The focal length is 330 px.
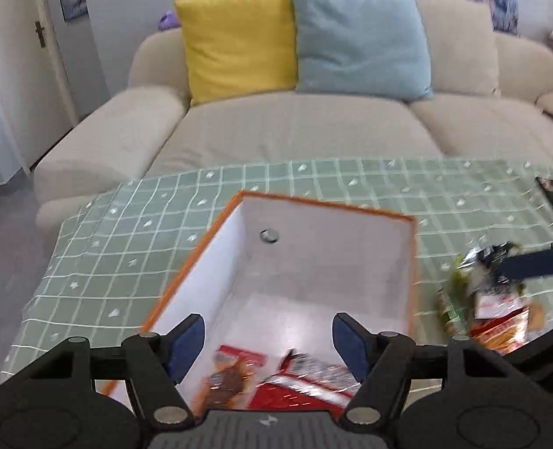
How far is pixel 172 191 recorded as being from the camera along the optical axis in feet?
2.057

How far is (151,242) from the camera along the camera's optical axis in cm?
50.9

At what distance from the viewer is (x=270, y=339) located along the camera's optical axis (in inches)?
14.18

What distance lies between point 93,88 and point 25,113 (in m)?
0.618

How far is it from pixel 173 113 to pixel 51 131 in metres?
1.859

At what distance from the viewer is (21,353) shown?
34.3 centimetres

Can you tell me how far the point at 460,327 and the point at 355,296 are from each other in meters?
0.142

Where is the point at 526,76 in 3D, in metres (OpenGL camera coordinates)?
(1.074, 0.655, -0.995)

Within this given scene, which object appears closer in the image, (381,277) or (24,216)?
(381,277)

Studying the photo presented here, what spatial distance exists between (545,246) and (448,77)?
2.496 feet

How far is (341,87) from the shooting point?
92.9 cm

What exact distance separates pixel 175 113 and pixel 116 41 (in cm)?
64.1

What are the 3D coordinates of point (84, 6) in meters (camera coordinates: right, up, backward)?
(-1.396, 1.645, -1.718)

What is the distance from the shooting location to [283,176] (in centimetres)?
63.1

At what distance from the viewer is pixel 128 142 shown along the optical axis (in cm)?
76.1

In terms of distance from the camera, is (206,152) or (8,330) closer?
(206,152)

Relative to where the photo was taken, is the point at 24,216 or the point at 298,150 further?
the point at 24,216

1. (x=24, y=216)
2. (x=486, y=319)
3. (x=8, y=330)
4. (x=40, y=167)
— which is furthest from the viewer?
(x=24, y=216)

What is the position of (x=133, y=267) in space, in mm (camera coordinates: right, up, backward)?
(-219, -65, -467)

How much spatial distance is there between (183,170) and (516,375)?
0.696m

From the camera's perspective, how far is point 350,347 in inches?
4.59

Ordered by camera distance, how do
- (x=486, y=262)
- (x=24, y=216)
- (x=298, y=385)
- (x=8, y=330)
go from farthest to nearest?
(x=24, y=216) > (x=8, y=330) > (x=486, y=262) > (x=298, y=385)

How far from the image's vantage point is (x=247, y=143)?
73.8cm
